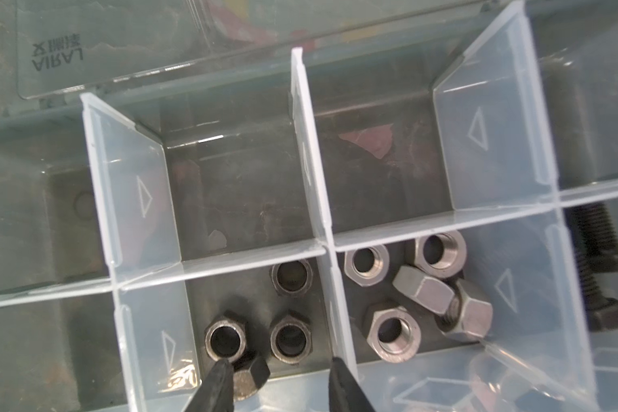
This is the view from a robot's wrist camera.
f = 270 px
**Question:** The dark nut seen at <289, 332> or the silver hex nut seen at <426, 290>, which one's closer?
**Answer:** silver hex nut

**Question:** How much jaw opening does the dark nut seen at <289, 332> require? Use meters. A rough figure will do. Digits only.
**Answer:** 0.02

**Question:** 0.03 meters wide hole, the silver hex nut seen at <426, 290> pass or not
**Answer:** yes

